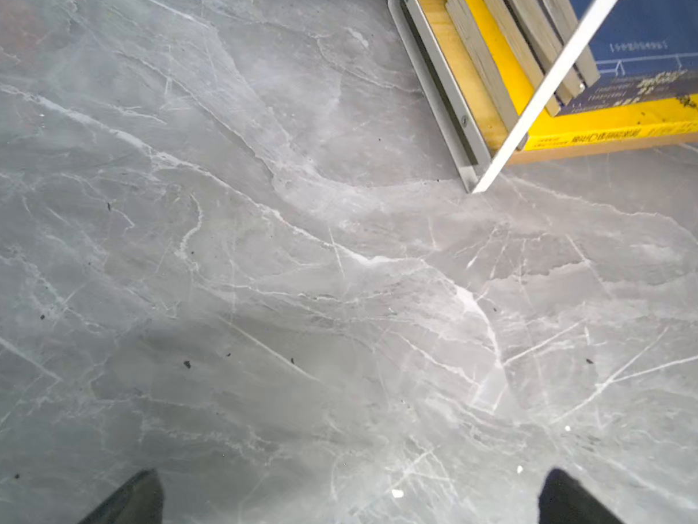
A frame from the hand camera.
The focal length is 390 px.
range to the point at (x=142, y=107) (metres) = 0.27
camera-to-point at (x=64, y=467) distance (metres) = 0.18
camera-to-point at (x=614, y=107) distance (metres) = 0.28
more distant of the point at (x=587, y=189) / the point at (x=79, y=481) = point at (x=587, y=189)
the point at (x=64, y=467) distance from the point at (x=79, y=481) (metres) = 0.01
